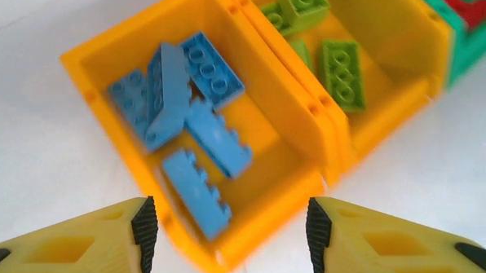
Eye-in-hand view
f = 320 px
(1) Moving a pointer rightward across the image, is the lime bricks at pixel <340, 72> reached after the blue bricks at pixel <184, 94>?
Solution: Yes
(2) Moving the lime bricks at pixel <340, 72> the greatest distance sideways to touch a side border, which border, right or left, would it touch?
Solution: Left
